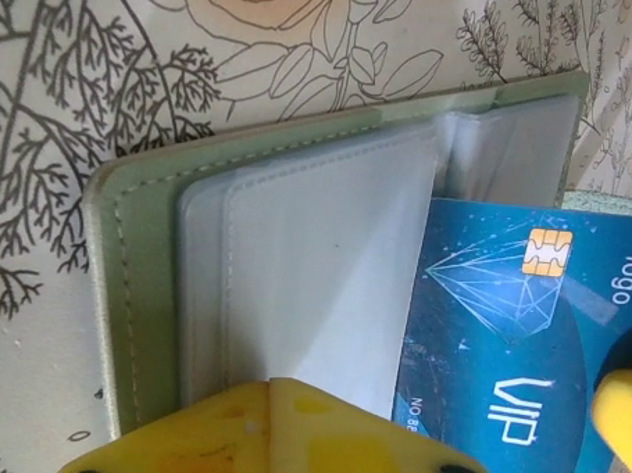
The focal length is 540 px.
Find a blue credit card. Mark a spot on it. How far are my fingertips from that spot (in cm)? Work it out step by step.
Where the fingertips would meet: at (270, 408), depth ≈ 9.4 cm
Blue credit card: at (535, 303), depth ≈ 11.7 cm
Forward = object depth - fingertip depth = 11.7 - 9.4 = 2.3 cm
Right of the fingertips ≈ 5.8 cm
Down from the fingertips ≈ -1.4 cm
Total distance = √(forward² + right² + down²) = √(2.3² + 5.8² + (-1.4)²) = 6.4 cm
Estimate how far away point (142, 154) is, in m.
0.071
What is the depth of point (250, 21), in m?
0.078
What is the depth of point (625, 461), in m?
0.114
